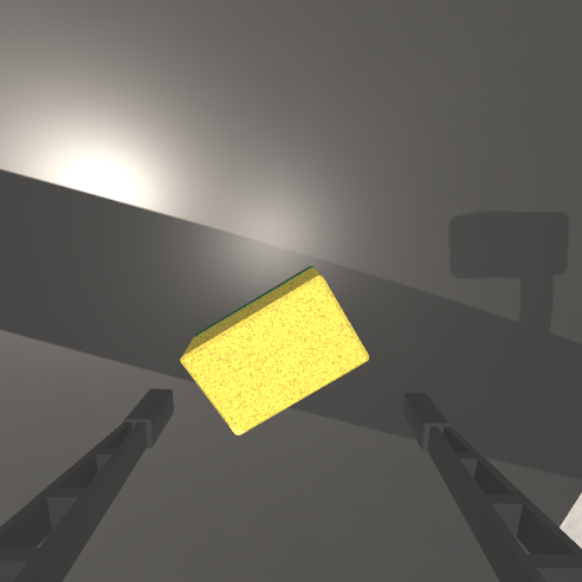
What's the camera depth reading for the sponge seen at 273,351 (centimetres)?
16.6 cm.
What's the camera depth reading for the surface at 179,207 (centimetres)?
17.7 cm.
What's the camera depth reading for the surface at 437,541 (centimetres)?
25.5 cm.
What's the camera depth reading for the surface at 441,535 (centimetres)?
25.4 cm.
